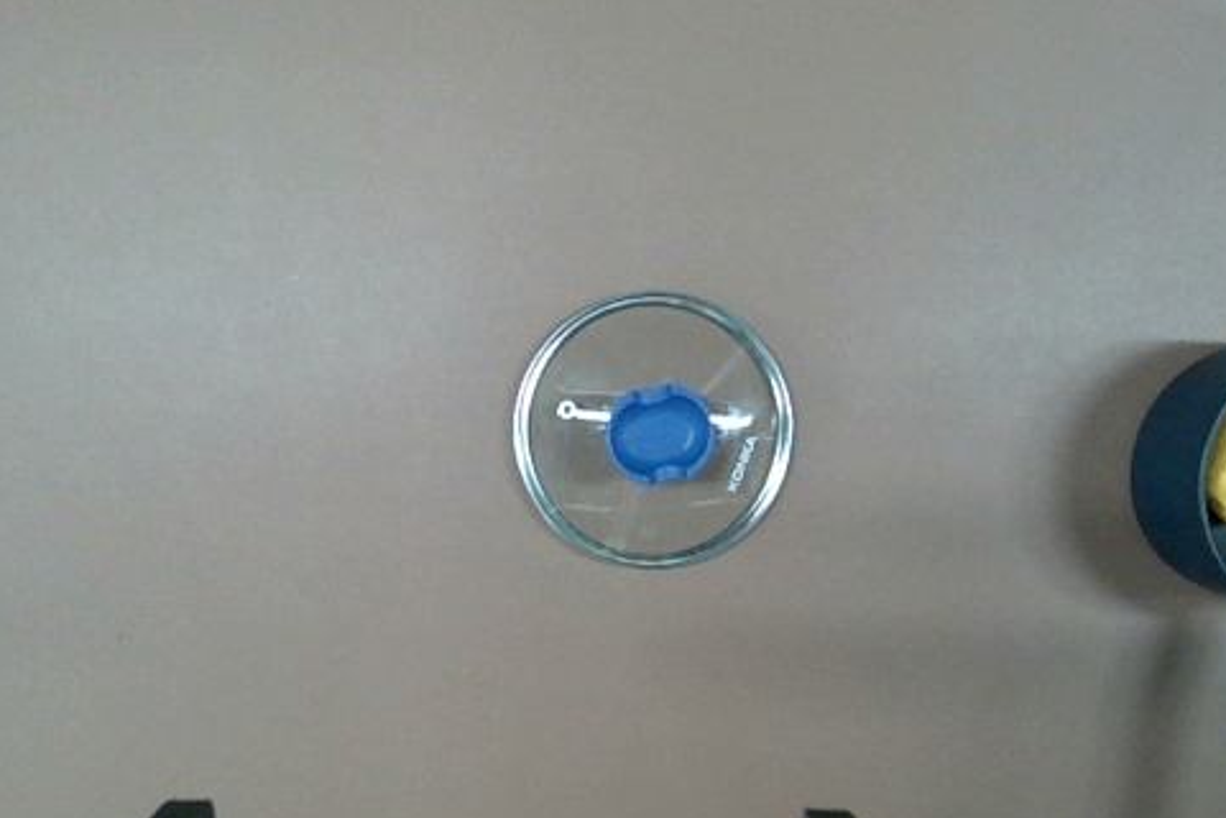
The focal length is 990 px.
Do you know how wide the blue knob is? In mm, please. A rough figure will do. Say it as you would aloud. Fifty-nine millimetres.
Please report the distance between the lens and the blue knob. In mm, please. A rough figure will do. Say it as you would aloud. Five hundred fifty-seven millimetres.
